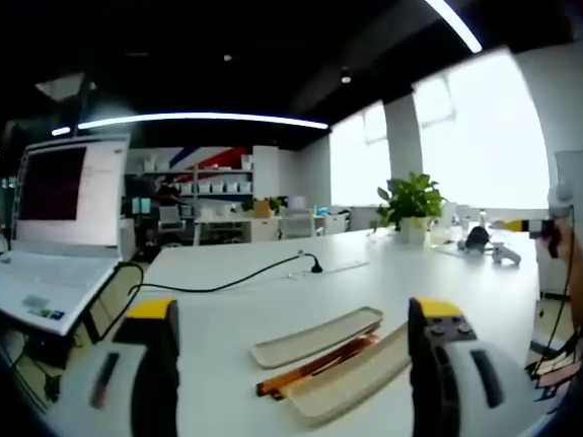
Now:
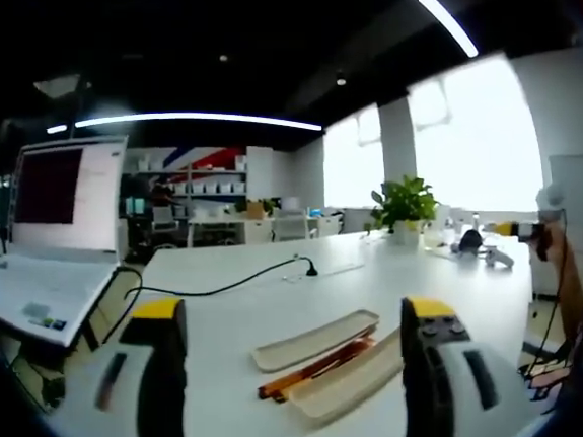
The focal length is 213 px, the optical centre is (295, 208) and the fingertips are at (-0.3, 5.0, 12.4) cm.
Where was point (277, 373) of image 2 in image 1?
[277, 369]
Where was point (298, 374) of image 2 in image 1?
[298, 371]
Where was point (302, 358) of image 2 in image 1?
[303, 355]
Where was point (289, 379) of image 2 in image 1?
[289, 376]
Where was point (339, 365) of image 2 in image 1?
[340, 362]
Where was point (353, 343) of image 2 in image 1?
[356, 340]
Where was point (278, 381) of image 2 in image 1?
[277, 378]
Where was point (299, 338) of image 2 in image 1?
[300, 334]
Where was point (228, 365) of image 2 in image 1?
[227, 361]
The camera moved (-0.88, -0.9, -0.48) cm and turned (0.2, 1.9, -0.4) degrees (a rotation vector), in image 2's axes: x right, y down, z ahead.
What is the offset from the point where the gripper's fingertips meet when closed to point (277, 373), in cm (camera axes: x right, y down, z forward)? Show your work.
Match in image 1: (277, 369)
Lens distortion: too large to triangulate
Estimated depth: about 21.8 cm
Right of the camera: about -2.4 cm
Down from the camera: about 21.8 cm
Offset = (right, down, depth) - fingertips = (-2.4, 21.8, 21.8) - (-0.3, 5.0, 12.4) = (-2.1, 16.8, 9.4) cm
Is that point where the fingertips would close? no
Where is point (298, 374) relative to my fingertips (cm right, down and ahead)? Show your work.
Match in image 1: (298, 371)
Lens distortion: too large to triangulate
Estimated depth: about 21.0 cm
Right of the camera: about 0.4 cm
Down from the camera: about 21.2 cm
Offset = (right, down, depth) - fingertips = (0.4, 21.2, 21.0) - (-0.3, 5.0, 12.4) = (0.7, 16.2, 8.6) cm
Is that point where the fingertips would close? no
